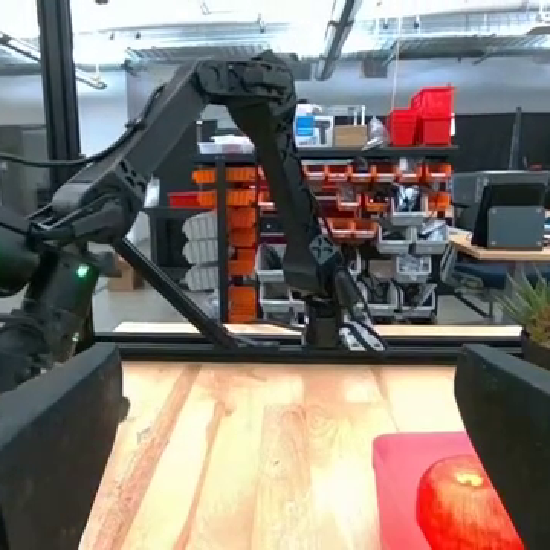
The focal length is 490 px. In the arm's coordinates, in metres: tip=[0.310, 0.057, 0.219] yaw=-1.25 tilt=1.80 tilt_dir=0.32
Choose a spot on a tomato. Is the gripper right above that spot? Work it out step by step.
Tomato: at (462, 517)
Spot straight below the gripper: below the image
Offset right in the image ≈ 0.117 m
Offset up in the image ≈ 0.169 m
Image right, in the arm's axes = (cos(yaw), sin(yaw)) = (cos(-1.25), sin(-1.25)) = (0.315, -0.949)
Image up, in the arm's axes = (-sin(yaw), cos(yaw)) = (0.949, 0.315)
Move = offset right * image right + offset up * image up = 0.117 * (0.315, -0.949) + 0.169 * (0.949, 0.315) = (0.197, -0.058) m
New position = tip + move = (0.310, 0.057) + (0.197, -0.058) = (0.507, -0.001) m
Distance to move = sqrt(0.197^2 + (-0.058)^2) = 0.205 m
Lined up (within 0.02 m)? 0.205 >= 0.02, so no
